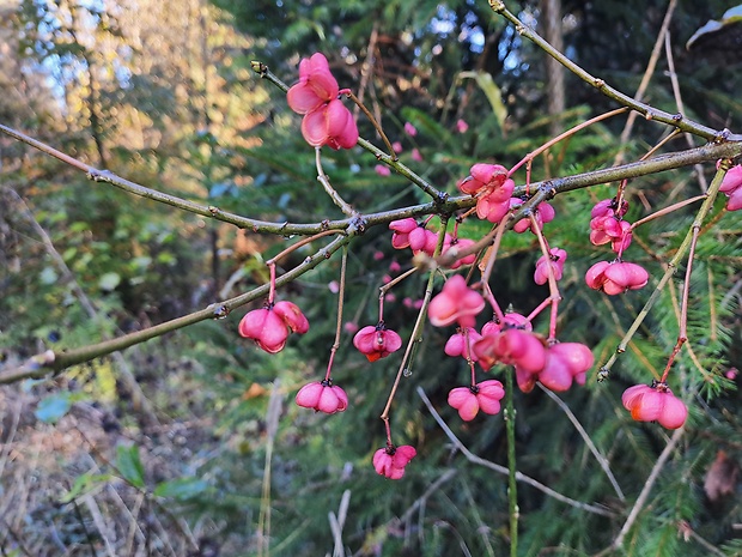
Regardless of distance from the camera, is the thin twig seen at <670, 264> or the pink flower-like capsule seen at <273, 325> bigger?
the thin twig
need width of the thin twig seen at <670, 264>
approx. 0.2 centimetres
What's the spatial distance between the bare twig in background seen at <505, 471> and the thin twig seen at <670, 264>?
approx. 13.9 centimetres
